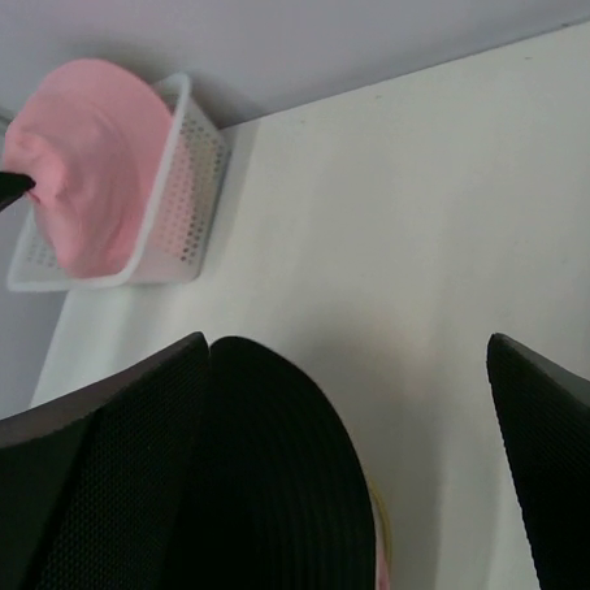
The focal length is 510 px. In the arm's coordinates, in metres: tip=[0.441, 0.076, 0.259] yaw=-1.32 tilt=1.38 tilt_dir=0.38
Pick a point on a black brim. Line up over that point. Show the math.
Black brim: at (280, 517)
Where the gripper would land: (569, 439)
Error right in the image ~ -0.118 m
Error up in the image ~ -0.045 m
Image right, in the arm's axes = (cos(yaw), sin(yaw)) = (cos(-1.32), sin(-1.32)) = (0.248, -0.969)
Image up, in the arm's axes = (-sin(yaw), cos(yaw)) = (0.969, 0.248)
Move = error right * image right + error up * image up = -0.118 * (0.248, -0.969) + (-0.045) * (0.969, 0.248) = (-0.073, 0.103) m
Target = tip + move = (0.441, 0.076) + (-0.073, 0.103) = (0.368, 0.179) m
Distance to move = sqrt((-0.073)**2 + 0.103**2) = 0.126 m
Lined up to begin with (within 0.02 m)? 0.126 >= 0.02, so no
